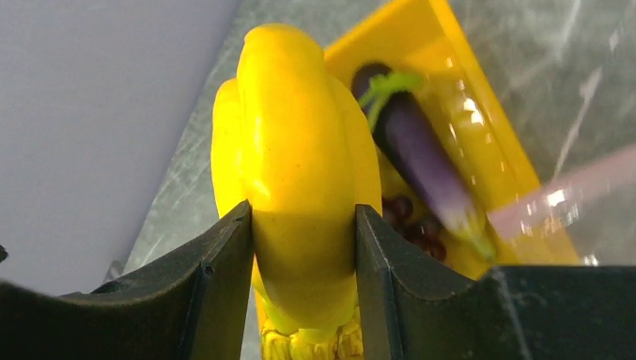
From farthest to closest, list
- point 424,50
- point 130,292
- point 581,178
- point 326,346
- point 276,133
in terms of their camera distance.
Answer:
point 424,50 → point 581,178 → point 326,346 → point 276,133 → point 130,292

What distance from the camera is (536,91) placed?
314mm

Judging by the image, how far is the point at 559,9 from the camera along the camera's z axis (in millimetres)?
317

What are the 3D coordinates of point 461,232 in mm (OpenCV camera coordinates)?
(107, 39, 302)

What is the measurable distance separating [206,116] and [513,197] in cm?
44.7

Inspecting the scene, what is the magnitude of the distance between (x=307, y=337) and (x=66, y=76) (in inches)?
20.00

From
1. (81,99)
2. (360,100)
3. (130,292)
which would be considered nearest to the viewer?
(130,292)

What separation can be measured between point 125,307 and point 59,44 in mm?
575

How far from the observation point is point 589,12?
303mm

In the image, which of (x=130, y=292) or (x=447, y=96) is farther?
(x=447, y=96)

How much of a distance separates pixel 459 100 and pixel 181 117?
1.469 ft

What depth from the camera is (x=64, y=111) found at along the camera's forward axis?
20.91 inches

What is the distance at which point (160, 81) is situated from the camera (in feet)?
1.98

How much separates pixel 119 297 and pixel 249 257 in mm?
64

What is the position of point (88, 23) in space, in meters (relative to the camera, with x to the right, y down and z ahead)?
(-0.295, -0.201, 0.516)

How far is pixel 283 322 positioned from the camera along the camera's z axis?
16.1 centimetres

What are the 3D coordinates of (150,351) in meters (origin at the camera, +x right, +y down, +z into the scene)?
(-0.023, 0.024, 0.058)

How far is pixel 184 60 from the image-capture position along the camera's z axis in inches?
24.22

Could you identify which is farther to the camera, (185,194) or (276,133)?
(185,194)

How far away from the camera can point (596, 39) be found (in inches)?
11.65

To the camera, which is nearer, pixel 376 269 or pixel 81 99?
pixel 376 269

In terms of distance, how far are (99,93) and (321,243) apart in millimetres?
532

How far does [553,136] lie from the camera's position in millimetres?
299
